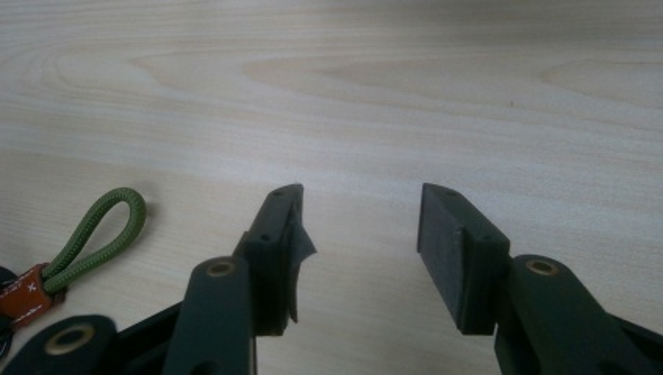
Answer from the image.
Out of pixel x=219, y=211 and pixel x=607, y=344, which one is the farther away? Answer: pixel x=219, y=211
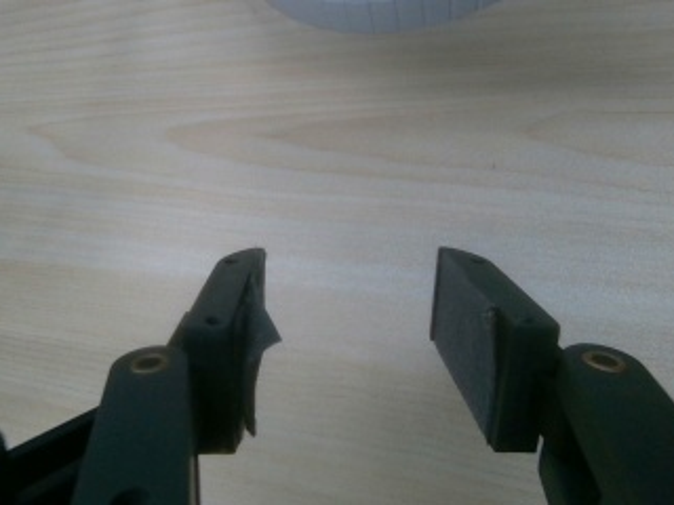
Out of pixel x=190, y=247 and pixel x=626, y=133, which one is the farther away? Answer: pixel x=190, y=247
